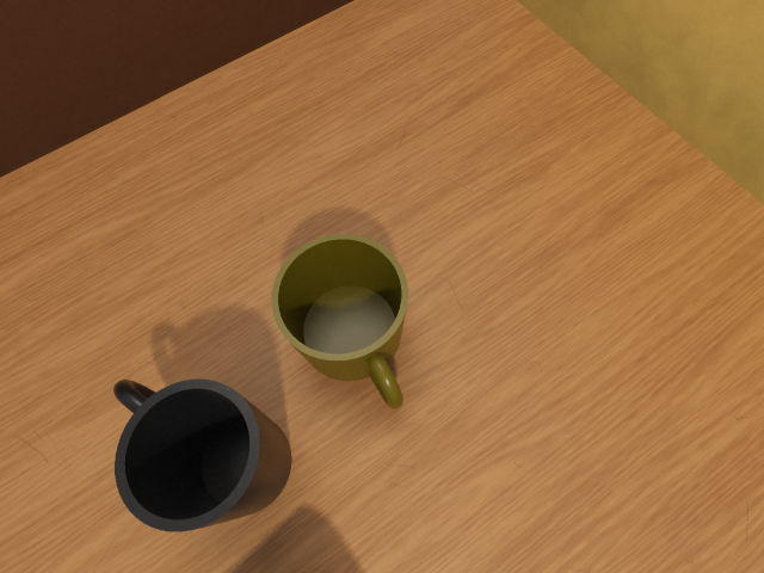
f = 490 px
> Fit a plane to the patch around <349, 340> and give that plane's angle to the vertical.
Around 90°.
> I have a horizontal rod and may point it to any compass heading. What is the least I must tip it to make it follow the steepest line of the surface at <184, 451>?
Around 88°.
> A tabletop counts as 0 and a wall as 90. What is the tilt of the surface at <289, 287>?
Around 87°.
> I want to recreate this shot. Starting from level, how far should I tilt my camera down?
Around 67°.
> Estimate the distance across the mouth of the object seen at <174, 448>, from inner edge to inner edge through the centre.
Around 6.0 centimetres.
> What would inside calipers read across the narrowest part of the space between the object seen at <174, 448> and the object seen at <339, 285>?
Around 3.8 centimetres.
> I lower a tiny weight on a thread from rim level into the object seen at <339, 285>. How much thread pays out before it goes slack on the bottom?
Around 6.6 centimetres.
